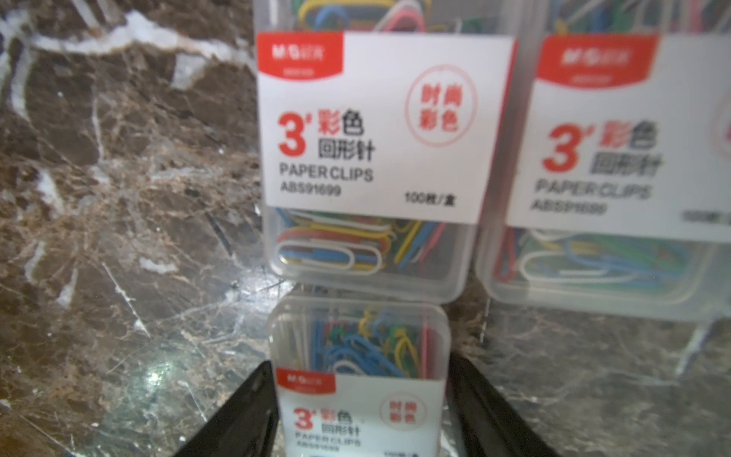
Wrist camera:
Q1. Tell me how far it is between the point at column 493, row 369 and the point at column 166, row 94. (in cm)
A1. Straight line: 14.2 cm.

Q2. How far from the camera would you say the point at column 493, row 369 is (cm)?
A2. Somewhere near 9.5 cm.

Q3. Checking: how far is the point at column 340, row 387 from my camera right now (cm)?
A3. I'd estimate 7.1 cm.

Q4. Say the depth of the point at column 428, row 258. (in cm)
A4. I'd estimate 6.2 cm.

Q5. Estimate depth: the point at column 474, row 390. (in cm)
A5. 7.6 cm, roughly.

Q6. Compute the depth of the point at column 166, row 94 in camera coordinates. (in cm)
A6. About 8.0 cm.

